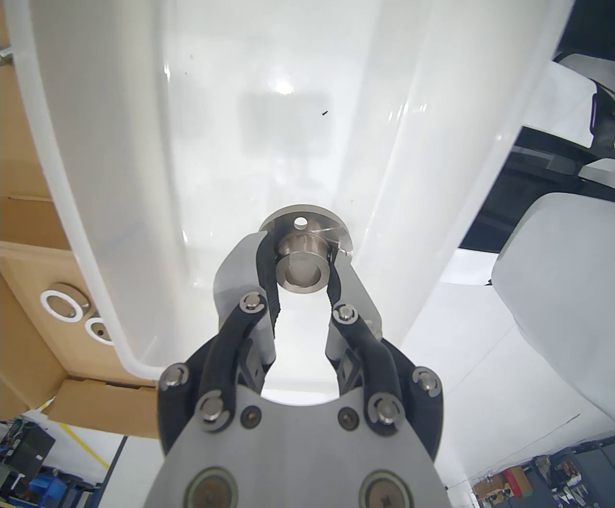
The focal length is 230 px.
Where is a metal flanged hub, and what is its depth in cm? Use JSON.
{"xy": [308, 233], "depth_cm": 12.5}
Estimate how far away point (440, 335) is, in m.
1.347
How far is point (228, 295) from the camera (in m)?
0.094
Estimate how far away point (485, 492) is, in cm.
260.2
